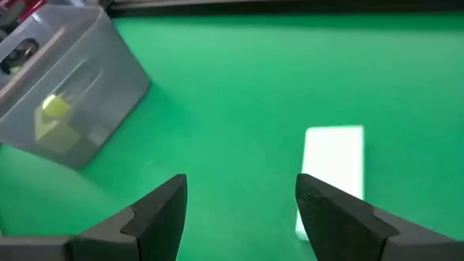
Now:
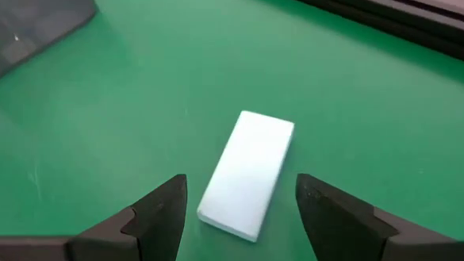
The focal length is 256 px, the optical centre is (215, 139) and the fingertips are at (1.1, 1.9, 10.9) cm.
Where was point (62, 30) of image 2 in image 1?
[127, 108]
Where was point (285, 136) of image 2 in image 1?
[357, 140]
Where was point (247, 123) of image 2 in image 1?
[316, 138]
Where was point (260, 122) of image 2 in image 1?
[328, 134]
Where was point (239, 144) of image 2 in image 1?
[316, 160]
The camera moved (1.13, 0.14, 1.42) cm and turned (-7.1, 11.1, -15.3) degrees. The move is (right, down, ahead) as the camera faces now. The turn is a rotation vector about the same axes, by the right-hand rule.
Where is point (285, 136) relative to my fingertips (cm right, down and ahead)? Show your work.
In image 1: (357, 140)
Lens distortion: small, but the point shifts too little to triangulate reliably
Depth ≈ 12.7 cm
Right of the camera = (x − centre x) × depth / focal length = (285 − 215) × 12.7 / 256 = 3.5 cm
Down from the camera = (y − centre y) × depth / focal length = (136 − 139) × 12.7 / 256 = -0.1 cm
From the fingertips = (right, down, depth) − fingertips = (3.5, -0.1, 12.7) − (1.1, 1.9, 10.9) = (2.4, -2.0, 1.8) cm
Would closing now pinch that exact spot? no
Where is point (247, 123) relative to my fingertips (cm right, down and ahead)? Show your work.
In image 1: (316, 138)
Lens distortion: small
Corrected for the turn = (316, 138) rotated by (7.1, -11.1, 15.3) degrees = (264, 126)
Disparity in x = 264 − 247 = 17 px
Pixels from centre = 264 − 215 = 49 px
Depth = (focal length × move right − pixels from centre × move ahead) / disparity = (256 × 1.13 − 49 × 1.42) / 17 = (289.28 − 69.58) / 17 = 219.7 / 17 = 12.9 cm
Right of the camera = (x − centre x) × depth / focal length = (247 − 215) × 12.9 / 256 = 1.6 cm
Down from the camera = (y − centre y) × depth / focal length = (123 − 139) × 12.9 / 256 = -0.8 cm
From the fingertips = (right, down, depth) − fingertips = (1.6, -0.8, 12.9) − (1.1, 1.9, 10.9) = (0.5, -2.7, 2.0) cm
Would closing now pinch that exact spot? no
